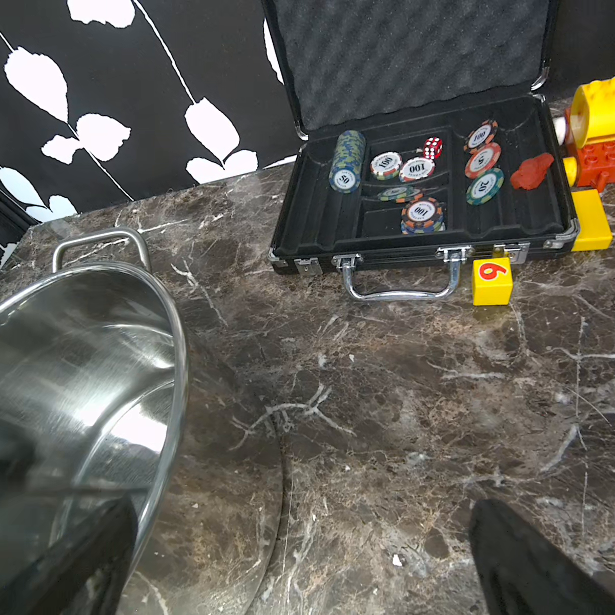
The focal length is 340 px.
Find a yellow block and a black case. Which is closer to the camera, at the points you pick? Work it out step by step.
Yellow block: at (492, 270), depth: about 29.0 cm
Black case: at (448, 58), depth: about 38.0 cm
Comparison: 29.0 < 38.0
Closer: yellow block
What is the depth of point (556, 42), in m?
0.393
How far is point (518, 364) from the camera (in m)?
0.278
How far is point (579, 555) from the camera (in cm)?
20.7
